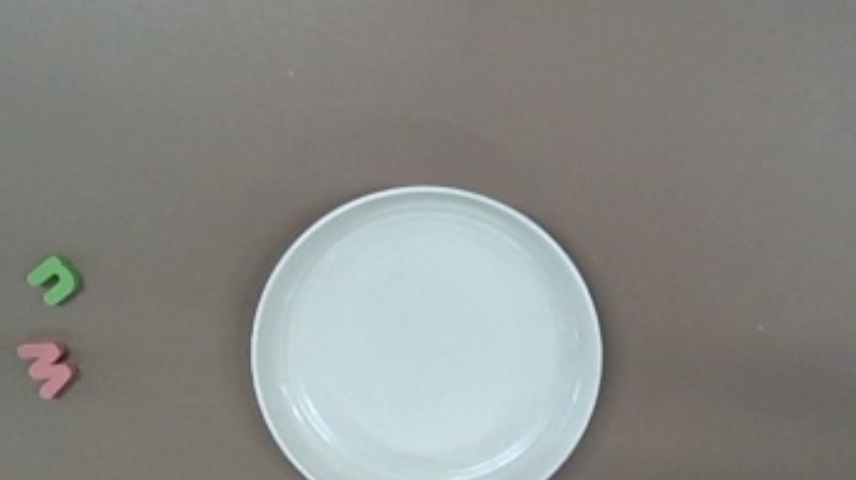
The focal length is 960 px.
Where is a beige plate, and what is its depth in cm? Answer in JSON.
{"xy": [426, 355], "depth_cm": 56.3}
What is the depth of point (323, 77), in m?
0.539
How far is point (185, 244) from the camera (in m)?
0.557
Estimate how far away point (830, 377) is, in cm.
56.3
